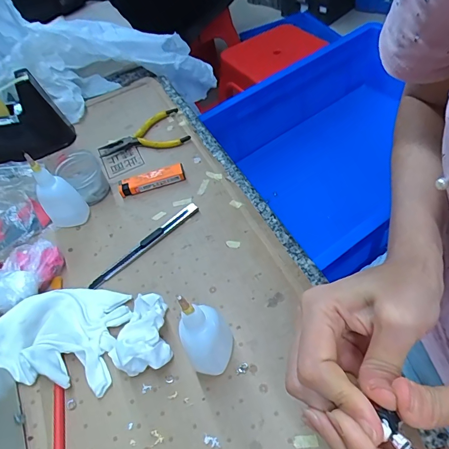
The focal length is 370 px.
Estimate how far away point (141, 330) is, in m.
0.31
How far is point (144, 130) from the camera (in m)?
0.51
